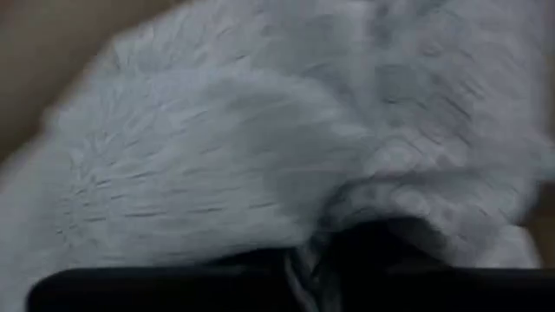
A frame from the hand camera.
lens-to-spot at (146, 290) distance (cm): 3.5
